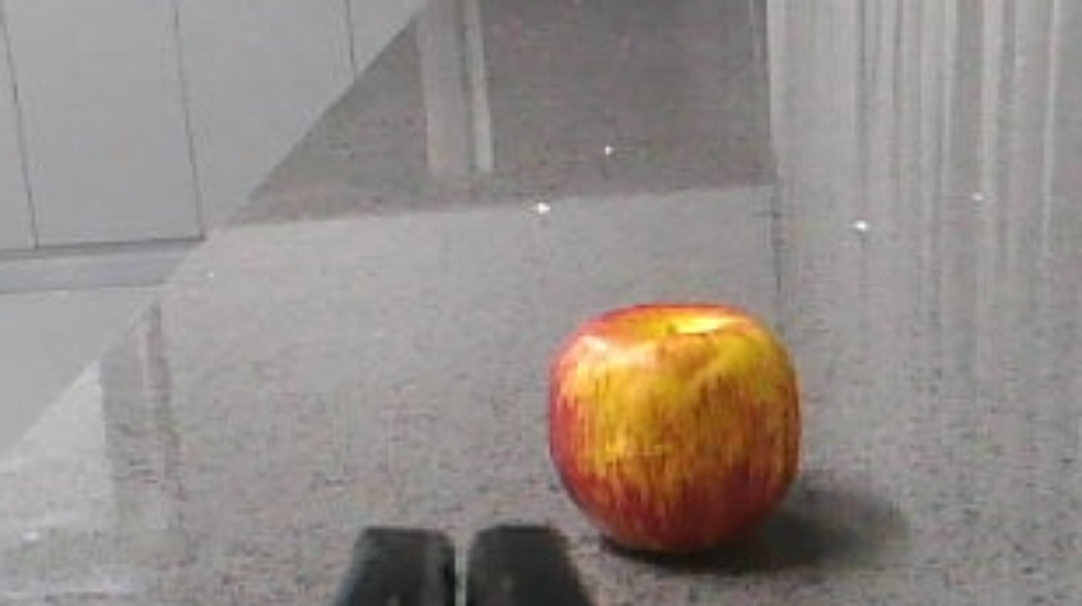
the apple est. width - 0.07 metres
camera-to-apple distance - 0.47 metres
